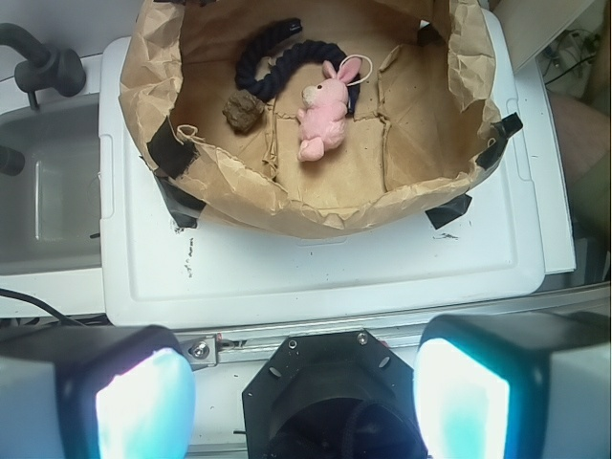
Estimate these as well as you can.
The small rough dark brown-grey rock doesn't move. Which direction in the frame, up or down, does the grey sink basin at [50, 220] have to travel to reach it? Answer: Up.
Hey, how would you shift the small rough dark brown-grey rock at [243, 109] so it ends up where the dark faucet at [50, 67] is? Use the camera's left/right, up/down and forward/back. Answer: Left: 7.6 inches; up: 2.1 inches; forward: 0.4 inches.
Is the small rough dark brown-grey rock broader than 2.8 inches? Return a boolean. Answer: False
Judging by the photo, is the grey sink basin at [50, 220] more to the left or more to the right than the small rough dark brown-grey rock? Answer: Left.
